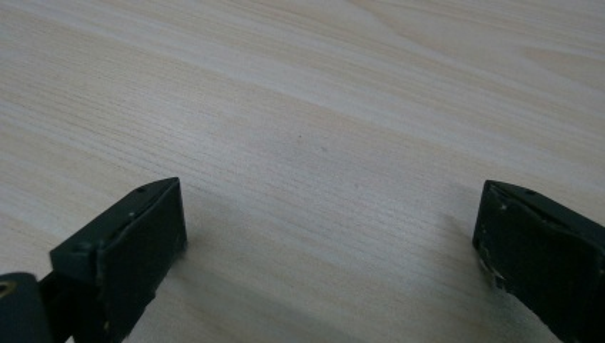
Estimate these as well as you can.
What is the depth value of the surface at (454, 82) (millimeters)? Answer in JSON.
=> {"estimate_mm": 136}
Estimate, in the real 3D scene, the distance from the surface at (570, 200) to the surface at (276, 235). Give it in millimeters. Answer in JSON.
=> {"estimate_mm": 106}
Determine the distance from the surface at (221, 126) to the surface at (454, 82). Give it in millimeters. Answer in JSON.
=> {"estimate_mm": 103}
What's the distance to the surface at (196, 47) from the camera position (millimeters)? Answer in JSON.
=> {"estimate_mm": 144}
Ranking the surface at (52, 259) and the surface at (570, 200) by distance from the camera, which comes out farther? Answer in JSON.
=> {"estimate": "surface at (570, 200)"}
depth of the surface at (133, 140)
Give it in millimeters. Answer in JSON.
=> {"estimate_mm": 121}
